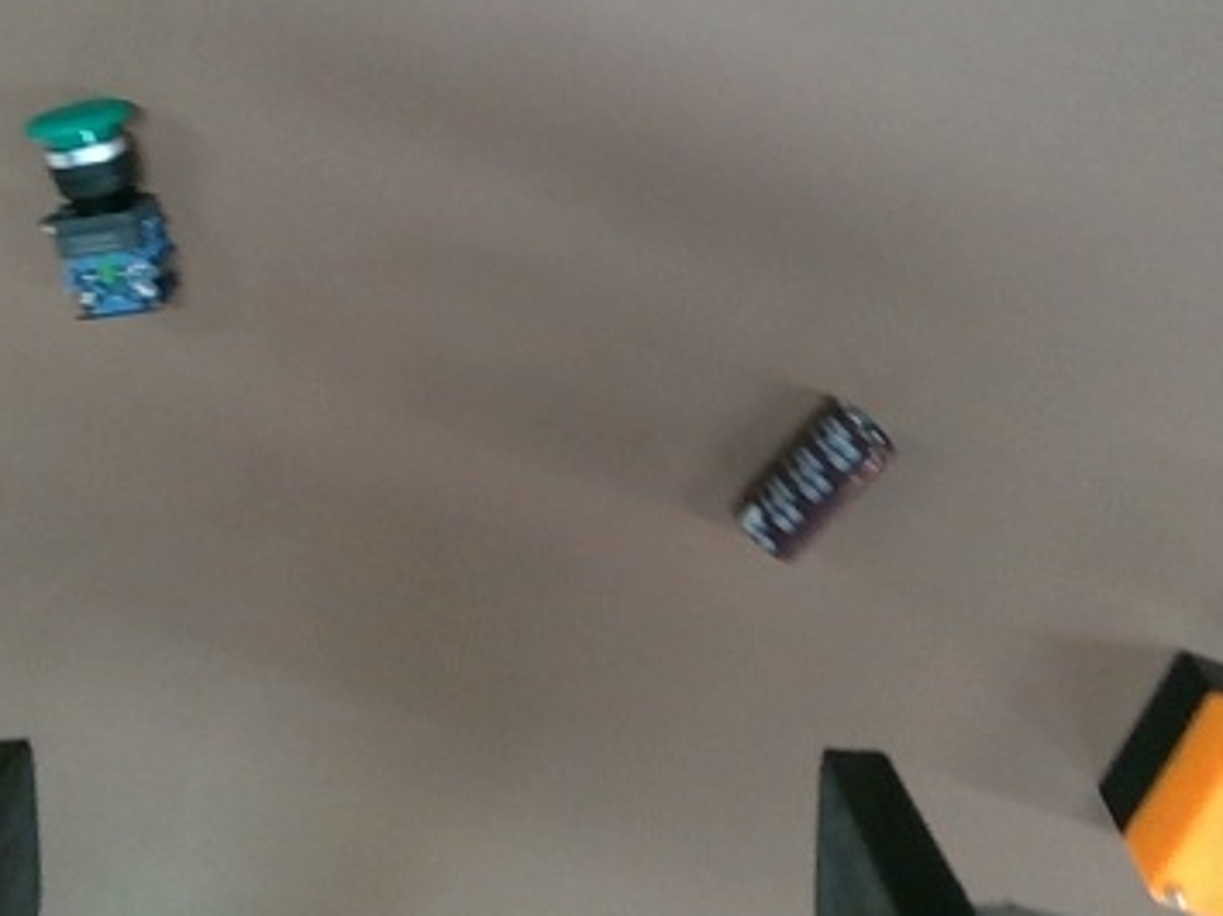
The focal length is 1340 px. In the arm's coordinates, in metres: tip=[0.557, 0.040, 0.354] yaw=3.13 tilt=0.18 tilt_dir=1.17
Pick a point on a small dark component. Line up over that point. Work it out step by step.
Small dark component: at (814, 480)
Spot straight below the gripper: (555, 190)
Error right in the picture ≈ 0.099 m
Error up in the picture ≈ -0.108 m
Picture right, in the arm's axes = (cos(yaw), sin(yaw)) = (cos(3.13), sin(3.13)) = (-1.000, 0.012)
Picture up, in the arm's axes = (-sin(yaw), cos(yaw)) = (-0.012, -1.000)
Move = error right * picture right + error up * picture up = 0.099 * (-1.000, 0.012) + (-0.108) * (-0.012, -1.000) = (-0.098, 0.109) m
New position = tip + move = (0.557, 0.040) + (-0.098, 0.109) = (0.459, 0.149) m
Distance to move = sqrt((-0.098)^2 + 0.109^2) = 0.147 m
Lined up to begin with (within 0.02 m)? 0.147 >= 0.02, so no
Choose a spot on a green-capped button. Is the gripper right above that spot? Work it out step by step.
Green-capped button: at (98, 208)
Spot straight below the gripper: (555, 190)
Error right in the picture ≈ -0.171 m
Error up in the picture ≈ -0.003 m
Picture right, in the arm's axes = (cos(yaw), sin(yaw)) = (cos(3.13), sin(3.13)) = (-1.000, 0.012)
Picture up, in the arm's axes = (-sin(yaw), cos(yaw)) = (-0.012, -1.000)
Move = error right * picture right + error up * picture up = -0.171 * (-1.000, 0.012) + (-0.003) * (-0.012, -1.000) = (0.171, 0.001) m
New position = tip + move = (0.557, 0.040) + (0.171, 0.001) = (0.728, 0.041) m
Distance to move = sqrt(0.171^2 + 0.001^2) = 0.171 m
Lined up (within 0.02 m)? 0.171 >= 0.02, so no
